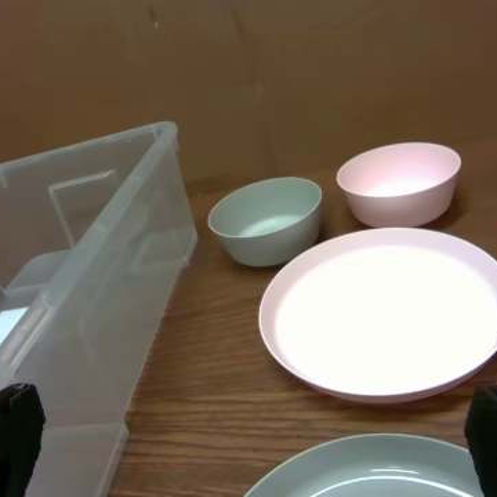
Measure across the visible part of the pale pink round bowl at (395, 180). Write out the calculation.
Real size ≈ 11.3 cm
Edges: (341, 187), (455, 182)
Apparent size = sqrt((455 - 341)^2 + (187 - 182)^2) = 114 px
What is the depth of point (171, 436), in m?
0.310
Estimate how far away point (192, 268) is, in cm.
49.2
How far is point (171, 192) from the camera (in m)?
0.437
